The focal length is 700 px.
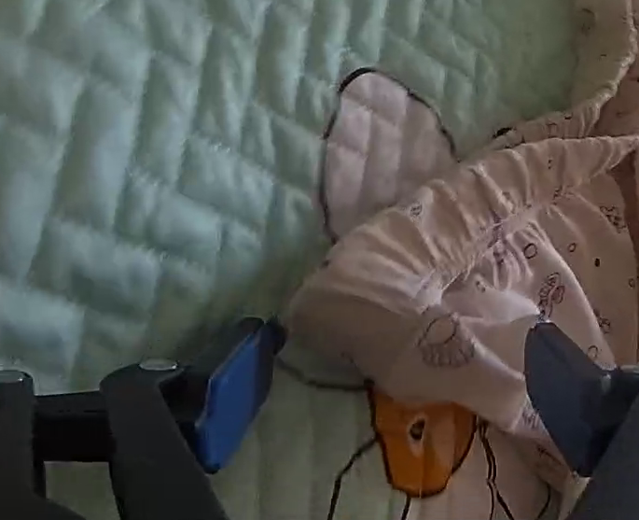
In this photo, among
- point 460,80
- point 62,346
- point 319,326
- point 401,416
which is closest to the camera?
point 62,346

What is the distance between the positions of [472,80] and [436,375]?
0.112m

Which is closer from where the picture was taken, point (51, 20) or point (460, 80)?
point (51, 20)

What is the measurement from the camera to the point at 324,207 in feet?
0.552

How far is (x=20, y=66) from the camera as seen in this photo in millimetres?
119

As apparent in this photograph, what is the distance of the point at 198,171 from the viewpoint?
0.474ft

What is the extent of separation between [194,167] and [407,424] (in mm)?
84

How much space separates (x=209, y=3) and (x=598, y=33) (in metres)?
0.195

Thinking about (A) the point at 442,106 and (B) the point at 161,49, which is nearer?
(B) the point at 161,49

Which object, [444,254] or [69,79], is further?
[444,254]

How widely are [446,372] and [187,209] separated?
0.211 feet

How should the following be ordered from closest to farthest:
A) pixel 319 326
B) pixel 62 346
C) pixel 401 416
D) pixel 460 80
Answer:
pixel 62 346 → pixel 319 326 → pixel 401 416 → pixel 460 80

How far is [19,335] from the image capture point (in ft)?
0.378

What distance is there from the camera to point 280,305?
155mm

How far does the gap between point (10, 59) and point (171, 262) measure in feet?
0.166

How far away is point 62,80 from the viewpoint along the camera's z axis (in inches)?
4.91

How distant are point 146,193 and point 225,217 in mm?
19

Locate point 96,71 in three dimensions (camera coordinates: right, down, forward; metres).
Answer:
(-0.045, -0.036, 0.130)

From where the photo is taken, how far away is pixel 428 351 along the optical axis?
5.80 inches

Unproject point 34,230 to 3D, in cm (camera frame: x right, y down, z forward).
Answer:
(-5.1, -0.4, 11.9)

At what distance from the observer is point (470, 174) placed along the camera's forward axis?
0.615 ft

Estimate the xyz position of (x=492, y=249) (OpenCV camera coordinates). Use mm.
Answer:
(46, -2, 185)

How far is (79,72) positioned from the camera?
127mm
